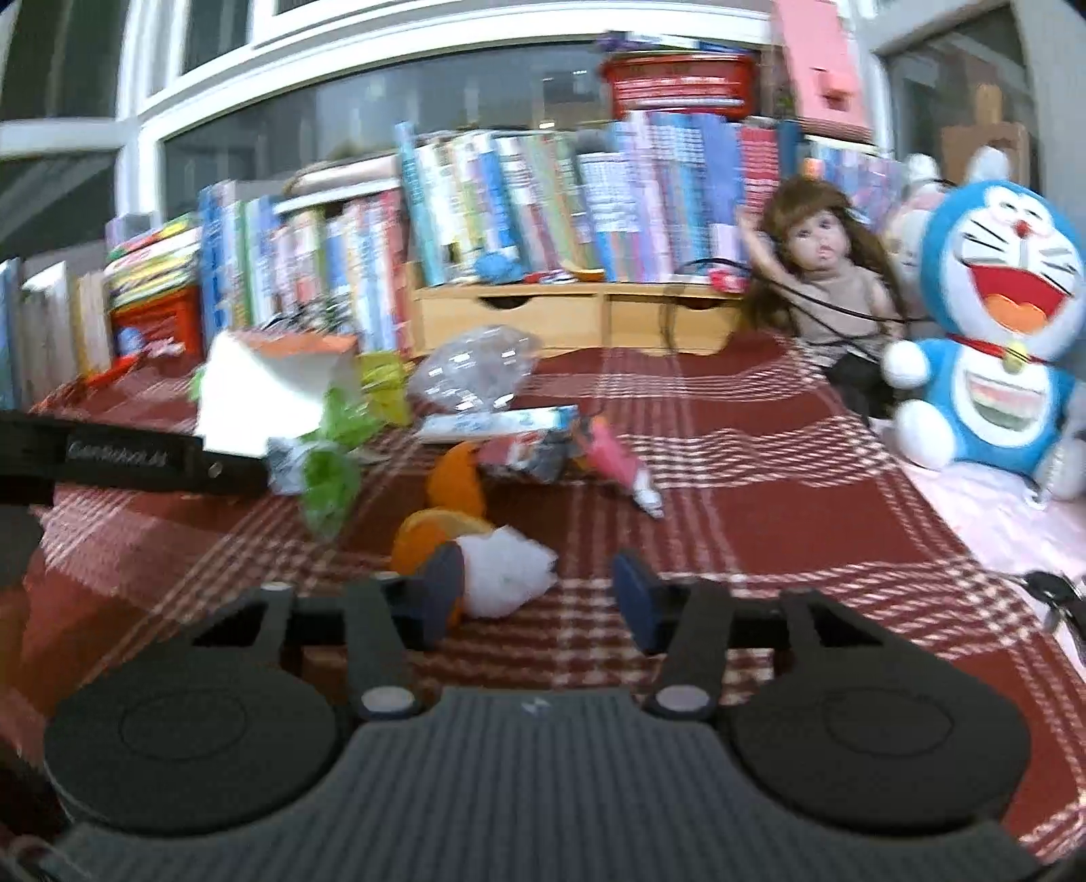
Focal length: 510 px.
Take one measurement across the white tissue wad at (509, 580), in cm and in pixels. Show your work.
Actual size ≈ 3.5 cm
Edge pixels: (504, 527), (513, 612)
Apparent size = √((513 − 504)² + (612 − 527)²) = 85 px
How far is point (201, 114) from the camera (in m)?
0.737
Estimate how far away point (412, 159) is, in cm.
61.5
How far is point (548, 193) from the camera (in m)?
0.635
